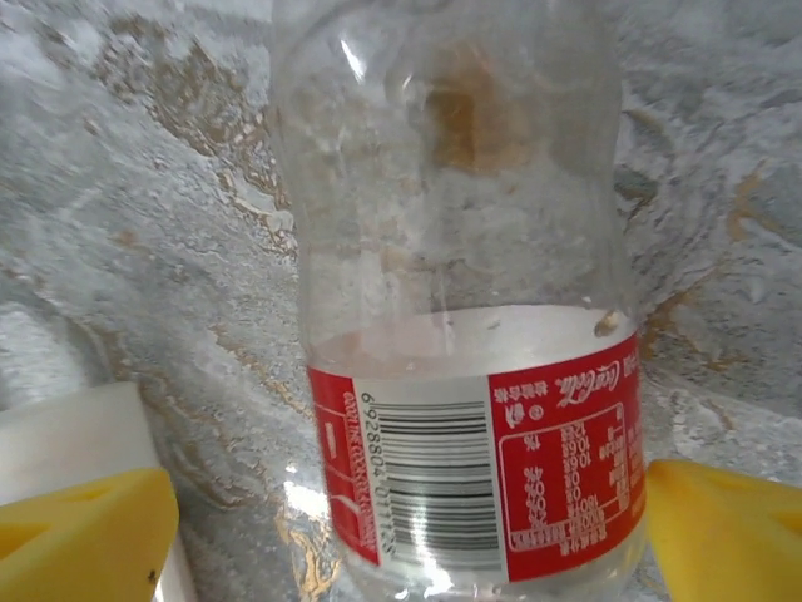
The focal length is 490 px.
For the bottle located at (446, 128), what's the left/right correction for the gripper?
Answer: 1.0 centimeters right.
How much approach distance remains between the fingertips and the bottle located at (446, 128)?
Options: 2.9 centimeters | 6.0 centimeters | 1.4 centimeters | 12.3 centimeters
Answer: 6.0 centimeters
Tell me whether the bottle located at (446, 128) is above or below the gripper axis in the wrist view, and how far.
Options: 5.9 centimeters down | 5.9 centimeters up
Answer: 5.9 centimeters up
